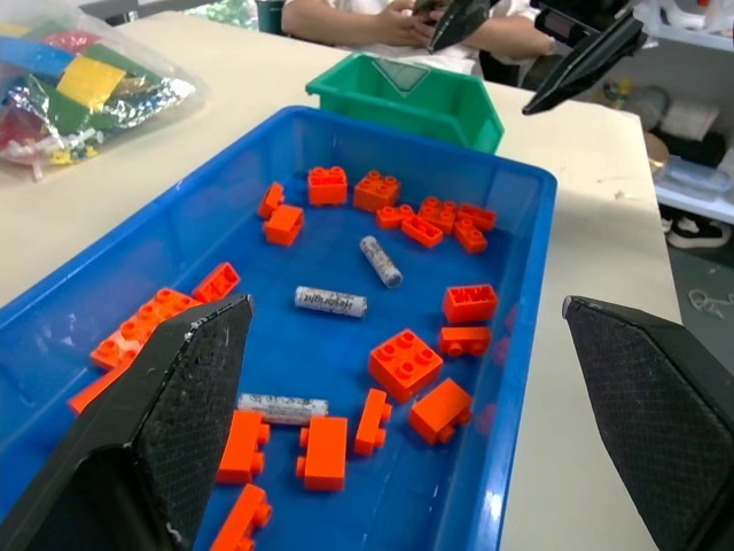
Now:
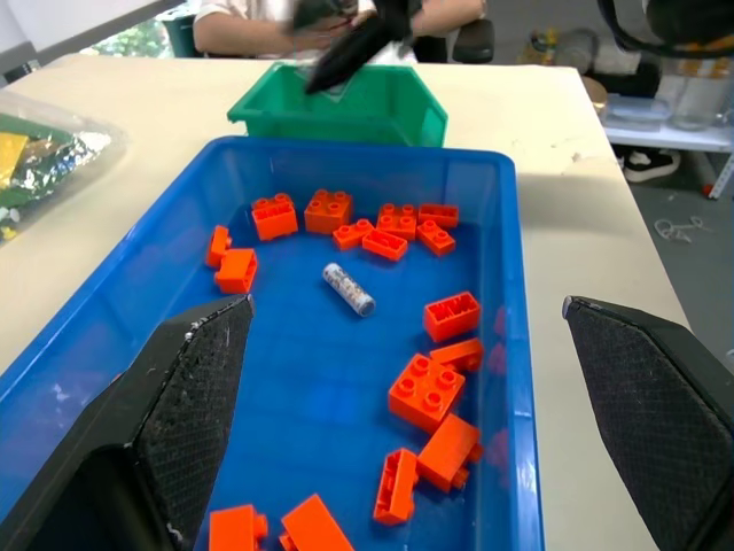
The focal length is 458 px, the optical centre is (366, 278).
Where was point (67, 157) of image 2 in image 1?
[154, 97]
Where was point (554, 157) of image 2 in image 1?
[598, 191]
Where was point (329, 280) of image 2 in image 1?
[365, 250]
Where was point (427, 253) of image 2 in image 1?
[459, 247]
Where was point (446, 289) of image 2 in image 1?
[470, 280]
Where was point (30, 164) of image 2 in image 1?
[122, 96]
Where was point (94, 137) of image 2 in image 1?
[182, 84]
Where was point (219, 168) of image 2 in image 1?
[288, 132]
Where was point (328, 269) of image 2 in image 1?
[366, 240]
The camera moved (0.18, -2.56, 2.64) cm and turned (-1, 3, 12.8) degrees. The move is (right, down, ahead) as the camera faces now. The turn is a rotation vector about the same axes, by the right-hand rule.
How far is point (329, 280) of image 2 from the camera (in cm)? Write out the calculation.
In image 1: (365, 250)
Lens distortion: small
With the camera's turn undone = (365, 250) rotated by (1, -3, -12.8) degrees = (334, 246)
Disparity in y = 246 - 280 = -34 px
Pixels from centre = 246 - 278 = -32 px
Depth = (focal length * move down - pixels from centre * move ahead) / disparity = (458 * (-2.56) - (-32) * 2.64) / (-34) = (-1172.48 - (-84.48)) / (-34) = -1088 / (-34) = 32.0 cm
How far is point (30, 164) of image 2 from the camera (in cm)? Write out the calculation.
In image 1: (122, 96)
Lens distortion: small
With the camera's turn undone = (122, 96) rotated by (1, -3, -12.8) degrees = (52, 144)
Disparity in x = 52 - 30 = 22 px
Pixels from centre = 52 - 366 = -314 px
Depth = (focal length * move right - pixels from centre * move ahead) / disparity = (458 * 0.18 - (-314) * 2.64) / 22 = (82.44 - (-828.96)) / 22 = 911.4 / 22 = 41.4 cm
